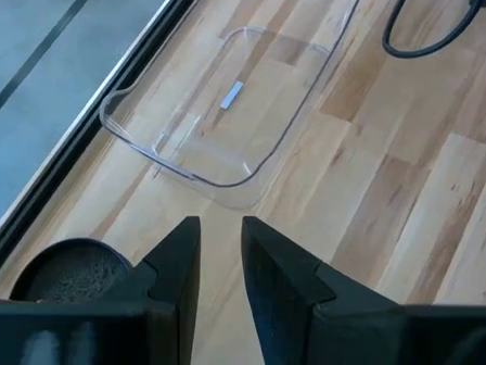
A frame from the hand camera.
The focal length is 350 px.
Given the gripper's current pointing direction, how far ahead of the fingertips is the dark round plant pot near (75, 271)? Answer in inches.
6.4 inches
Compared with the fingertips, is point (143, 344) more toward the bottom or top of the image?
bottom
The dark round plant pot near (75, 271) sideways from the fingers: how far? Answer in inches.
left: 4.4 inches
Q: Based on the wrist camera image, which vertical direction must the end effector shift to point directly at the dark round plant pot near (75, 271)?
down
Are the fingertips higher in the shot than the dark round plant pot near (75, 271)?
yes
